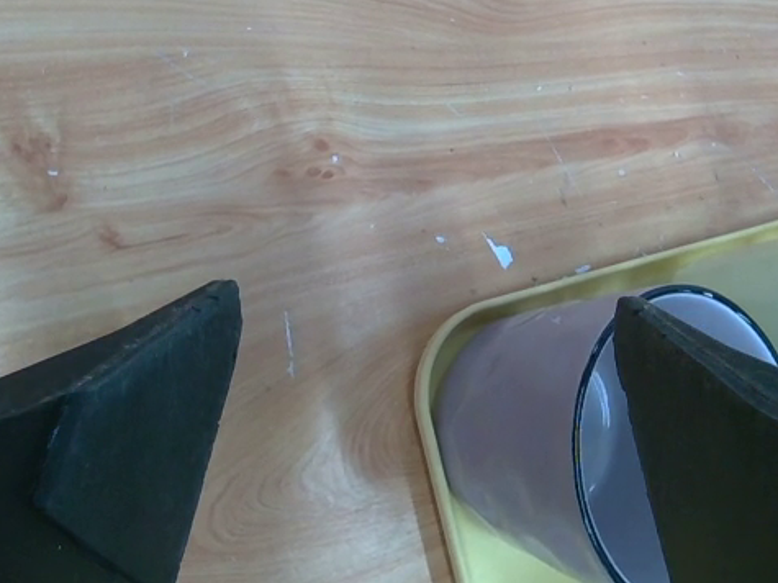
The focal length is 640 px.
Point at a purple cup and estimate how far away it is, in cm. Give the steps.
Location: (528, 411)
Endpoints: (520, 316), (564, 571)
Size in the image = √((564 − 520)² + (571 − 316)²) = 259 px
Actual size ≈ 7.9 cm
Distance = focal length × actual size / size in the image = 640 × 7.9 / 259 = 19.5 cm
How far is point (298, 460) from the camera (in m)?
0.21
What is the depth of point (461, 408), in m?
0.22
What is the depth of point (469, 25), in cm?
27.8
